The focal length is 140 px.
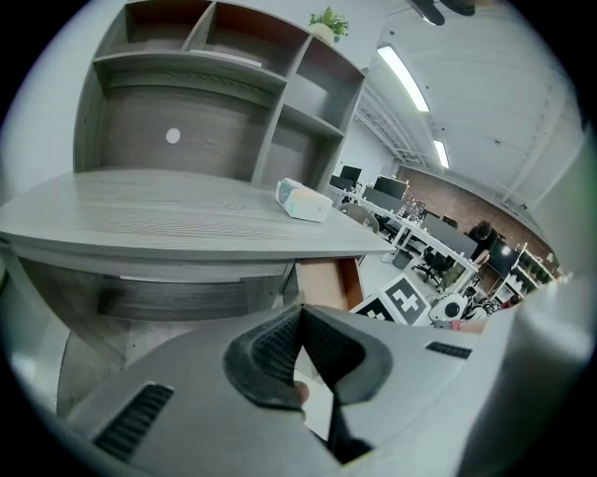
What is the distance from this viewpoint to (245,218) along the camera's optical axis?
0.201 metres

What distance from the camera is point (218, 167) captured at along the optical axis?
42.0cm

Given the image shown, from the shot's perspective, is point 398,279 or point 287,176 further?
point 287,176

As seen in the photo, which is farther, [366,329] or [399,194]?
[399,194]

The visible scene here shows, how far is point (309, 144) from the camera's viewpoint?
0.515m

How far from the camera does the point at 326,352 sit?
76 millimetres

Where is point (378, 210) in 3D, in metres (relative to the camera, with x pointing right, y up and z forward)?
(1.361, 0.479, 2.216)

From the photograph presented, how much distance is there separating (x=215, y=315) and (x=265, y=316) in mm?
521

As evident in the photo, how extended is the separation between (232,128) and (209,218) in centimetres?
41.0

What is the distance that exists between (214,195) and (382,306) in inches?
13.05

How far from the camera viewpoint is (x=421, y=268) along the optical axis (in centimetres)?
230.1

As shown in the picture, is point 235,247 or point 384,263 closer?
point 235,247

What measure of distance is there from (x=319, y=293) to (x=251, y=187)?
355 mm

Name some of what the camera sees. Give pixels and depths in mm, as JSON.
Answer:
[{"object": "pale box", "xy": [303, 200], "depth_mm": 257}]

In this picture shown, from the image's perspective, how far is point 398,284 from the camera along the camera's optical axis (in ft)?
0.516

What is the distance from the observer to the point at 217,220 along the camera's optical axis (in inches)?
6.64

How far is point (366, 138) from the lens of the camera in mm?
3278

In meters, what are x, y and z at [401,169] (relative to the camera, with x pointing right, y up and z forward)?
(3.776, 2.542, 4.221)
